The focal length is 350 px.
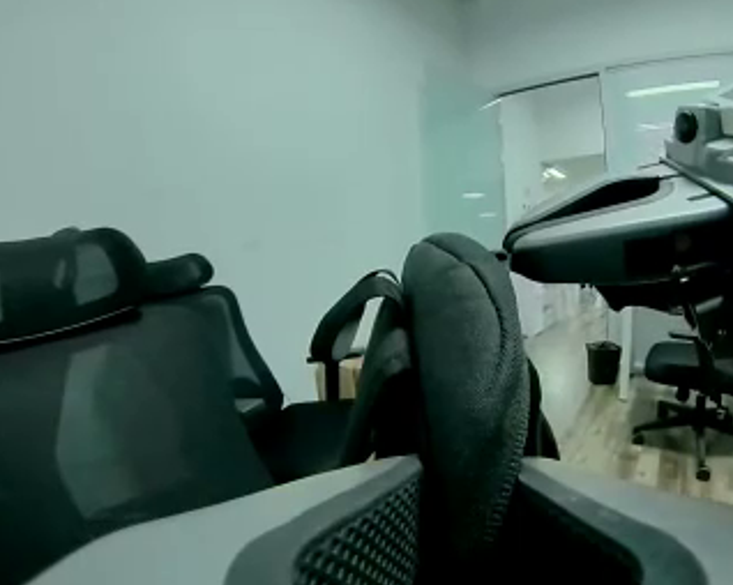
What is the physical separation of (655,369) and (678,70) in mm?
2322

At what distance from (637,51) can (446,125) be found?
5.462ft

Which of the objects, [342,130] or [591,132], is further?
[591,132]

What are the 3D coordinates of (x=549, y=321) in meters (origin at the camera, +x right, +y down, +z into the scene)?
(1.829, 0.298, 3.165)

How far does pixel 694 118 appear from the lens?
12.1cm

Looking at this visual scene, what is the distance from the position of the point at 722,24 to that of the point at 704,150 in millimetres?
3266

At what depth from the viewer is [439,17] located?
2.523m

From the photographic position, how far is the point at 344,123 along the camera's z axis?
1.984m

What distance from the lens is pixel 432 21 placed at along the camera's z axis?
8.103 ft

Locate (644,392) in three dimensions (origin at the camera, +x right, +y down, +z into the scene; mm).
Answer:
(1704, 653, 1682)

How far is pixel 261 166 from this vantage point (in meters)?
1.676

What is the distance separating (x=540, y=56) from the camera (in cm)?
236.3

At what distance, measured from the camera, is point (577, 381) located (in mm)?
2070

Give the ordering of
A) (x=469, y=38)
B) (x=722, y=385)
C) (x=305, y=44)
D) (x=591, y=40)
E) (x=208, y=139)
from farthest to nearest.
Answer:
(x=469, y=38), (x=591, y=40), (x=305, y=44), (x=208, y=139), (x=722, y=385)

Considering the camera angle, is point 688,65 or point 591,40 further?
point 591,40

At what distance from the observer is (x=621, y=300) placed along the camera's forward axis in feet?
0.568

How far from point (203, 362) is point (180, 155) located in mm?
1212

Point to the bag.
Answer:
(464, 397)
